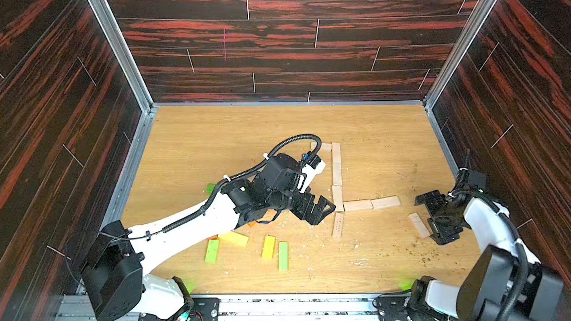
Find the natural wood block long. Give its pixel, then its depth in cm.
(336, 147), 106.6 cm
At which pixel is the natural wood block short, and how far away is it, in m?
(351, 205), 0.910 m
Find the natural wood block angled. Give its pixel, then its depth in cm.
(386, 202), 95.7 cm
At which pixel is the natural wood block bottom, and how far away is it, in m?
(338, 226), 0.883 m
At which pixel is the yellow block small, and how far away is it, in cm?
(268, 253), 83.7 cm
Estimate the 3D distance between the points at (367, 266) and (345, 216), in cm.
14.8
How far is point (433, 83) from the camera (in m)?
1.172
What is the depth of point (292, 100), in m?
1.226
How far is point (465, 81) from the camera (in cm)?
102.2
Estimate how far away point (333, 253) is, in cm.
84.6
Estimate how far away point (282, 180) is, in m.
0.592
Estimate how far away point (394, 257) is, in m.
0.845
